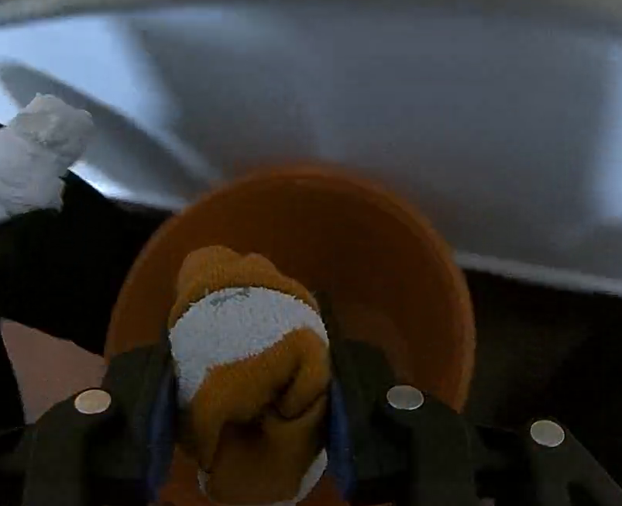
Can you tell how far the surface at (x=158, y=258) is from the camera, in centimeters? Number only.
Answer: 32.7
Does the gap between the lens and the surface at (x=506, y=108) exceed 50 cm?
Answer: no
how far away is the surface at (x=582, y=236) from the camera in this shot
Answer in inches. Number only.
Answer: 13.0
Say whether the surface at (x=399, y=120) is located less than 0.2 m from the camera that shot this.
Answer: no
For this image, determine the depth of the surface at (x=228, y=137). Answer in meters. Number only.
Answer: 0.338
